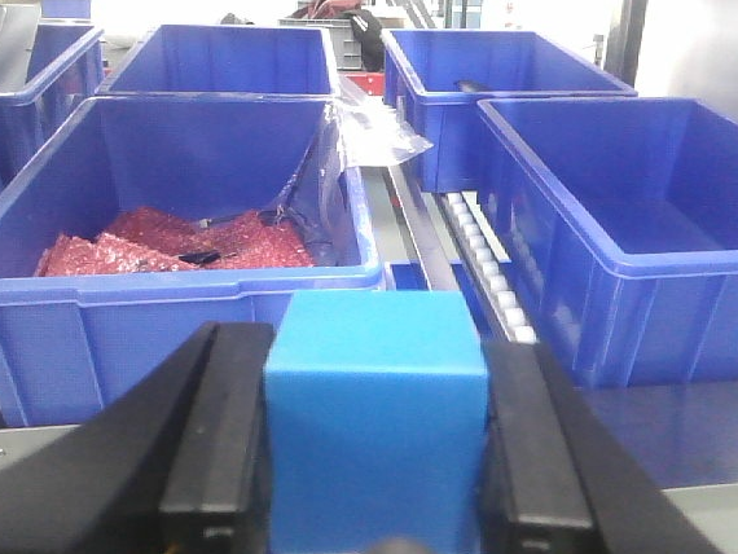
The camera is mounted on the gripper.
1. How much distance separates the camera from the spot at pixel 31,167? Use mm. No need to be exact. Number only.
660
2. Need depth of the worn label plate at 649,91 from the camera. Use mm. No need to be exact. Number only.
not visible
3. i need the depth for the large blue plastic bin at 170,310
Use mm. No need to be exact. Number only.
513
